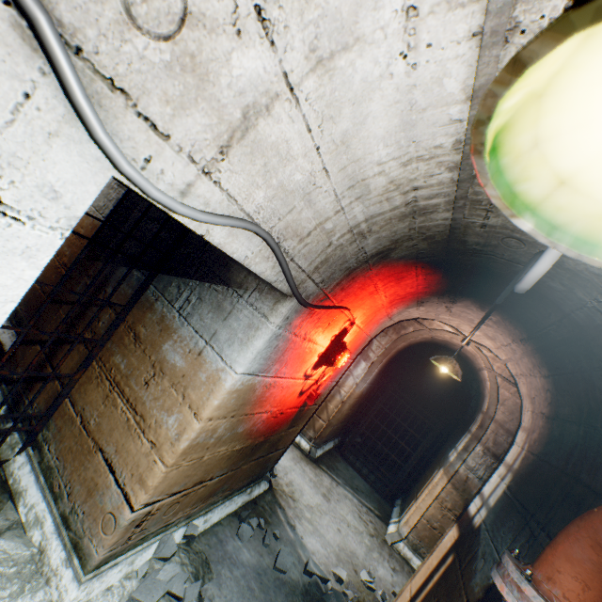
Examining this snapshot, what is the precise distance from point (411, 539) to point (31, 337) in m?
5.44

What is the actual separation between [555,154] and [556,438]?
244cm

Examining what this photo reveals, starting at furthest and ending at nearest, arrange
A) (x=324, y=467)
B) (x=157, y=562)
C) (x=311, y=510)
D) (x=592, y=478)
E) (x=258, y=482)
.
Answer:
(x=324, y=467) → (x=311, y=510) → (x=258, y=482) → (x=157, y=562) → (x=592, y=478)

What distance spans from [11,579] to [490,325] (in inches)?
155

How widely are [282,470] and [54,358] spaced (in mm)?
3288

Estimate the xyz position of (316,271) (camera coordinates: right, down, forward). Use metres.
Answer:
(0.08, -0.16, 1.63)

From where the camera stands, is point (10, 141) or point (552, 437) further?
point (552, 437)

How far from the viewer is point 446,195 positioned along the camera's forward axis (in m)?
1.37

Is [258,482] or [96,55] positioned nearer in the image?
[96,55]

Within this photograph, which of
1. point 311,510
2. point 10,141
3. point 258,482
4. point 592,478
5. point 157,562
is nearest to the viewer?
point 10,141

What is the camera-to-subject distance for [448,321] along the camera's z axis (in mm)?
3750

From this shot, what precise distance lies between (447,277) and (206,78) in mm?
2146

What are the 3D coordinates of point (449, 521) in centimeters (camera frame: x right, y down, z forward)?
(216, 321, 438)

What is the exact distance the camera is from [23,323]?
307cm

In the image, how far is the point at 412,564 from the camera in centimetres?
433

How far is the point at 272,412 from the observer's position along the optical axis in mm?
2496

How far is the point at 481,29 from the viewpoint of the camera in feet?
2.41

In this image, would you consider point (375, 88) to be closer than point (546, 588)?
Yes

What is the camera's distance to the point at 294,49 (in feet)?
2.37

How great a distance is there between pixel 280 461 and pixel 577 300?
4180 millimetres

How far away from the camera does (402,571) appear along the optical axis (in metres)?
4.10

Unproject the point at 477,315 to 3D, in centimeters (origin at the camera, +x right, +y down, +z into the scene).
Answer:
(177, 15, 302)

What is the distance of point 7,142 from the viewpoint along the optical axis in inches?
21.5
